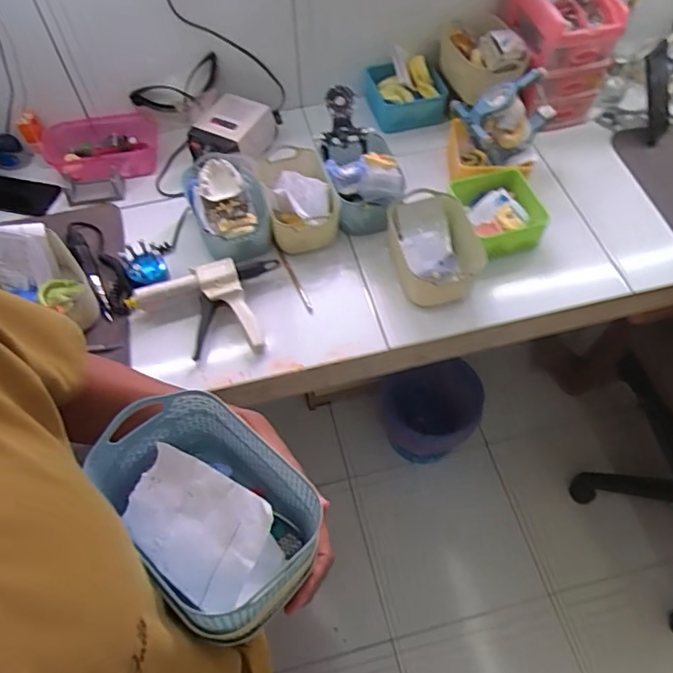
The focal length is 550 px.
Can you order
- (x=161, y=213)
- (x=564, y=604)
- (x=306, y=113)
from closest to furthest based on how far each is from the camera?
(x=161, y=213)
(x=306, y=113)
(x=564, y=604)

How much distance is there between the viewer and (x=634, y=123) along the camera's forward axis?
3.515 feet

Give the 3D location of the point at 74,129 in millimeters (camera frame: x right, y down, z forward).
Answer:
(-481, -380, 1014)

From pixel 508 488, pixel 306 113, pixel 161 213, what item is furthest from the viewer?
pixel 508 488

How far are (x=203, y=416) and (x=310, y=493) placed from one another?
118 millimetres

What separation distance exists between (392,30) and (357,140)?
0.455 metres

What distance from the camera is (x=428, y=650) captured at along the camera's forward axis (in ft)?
4.230

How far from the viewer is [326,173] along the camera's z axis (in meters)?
0.896

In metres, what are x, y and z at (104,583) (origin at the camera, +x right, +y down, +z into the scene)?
(-0.120, 0.128, 0.285)

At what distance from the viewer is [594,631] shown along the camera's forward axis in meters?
1.301

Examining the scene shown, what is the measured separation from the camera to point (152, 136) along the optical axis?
1.016 meters

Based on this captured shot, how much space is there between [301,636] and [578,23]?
1.360 meters

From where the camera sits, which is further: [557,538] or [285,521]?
[557,538]

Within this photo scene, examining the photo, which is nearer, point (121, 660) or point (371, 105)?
point (121, 660)

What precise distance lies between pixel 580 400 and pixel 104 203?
4.434 ft

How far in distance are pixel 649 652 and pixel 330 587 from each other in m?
0.747

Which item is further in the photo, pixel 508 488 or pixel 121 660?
pixel 508 488

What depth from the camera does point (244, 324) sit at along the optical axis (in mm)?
820

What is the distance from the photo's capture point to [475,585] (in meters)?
1.371

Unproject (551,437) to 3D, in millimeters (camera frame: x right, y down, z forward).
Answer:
(625, 293, 1607)

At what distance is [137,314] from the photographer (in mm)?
846

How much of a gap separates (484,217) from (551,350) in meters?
0.772

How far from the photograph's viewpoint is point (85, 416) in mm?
468
